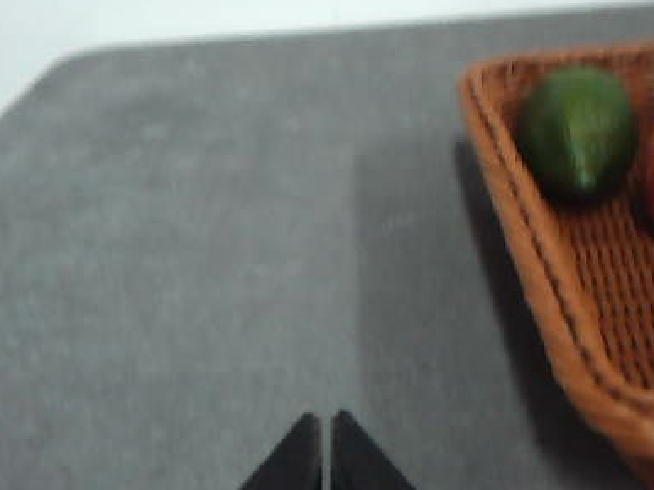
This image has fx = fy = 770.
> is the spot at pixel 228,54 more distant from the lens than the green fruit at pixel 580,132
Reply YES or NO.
YES.
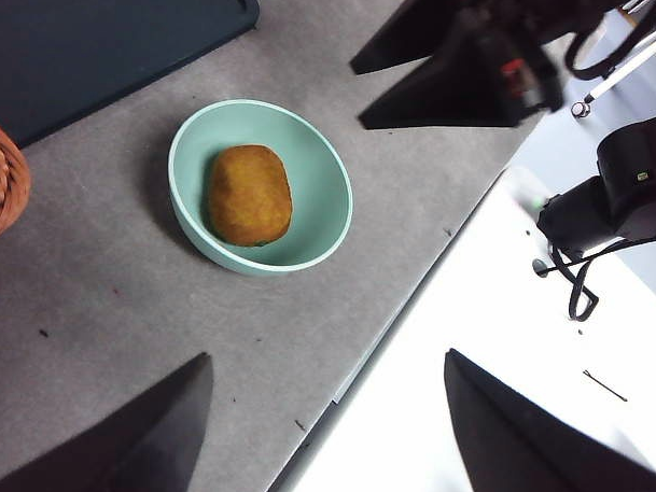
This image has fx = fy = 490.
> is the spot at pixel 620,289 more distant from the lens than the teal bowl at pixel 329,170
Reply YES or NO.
YES.
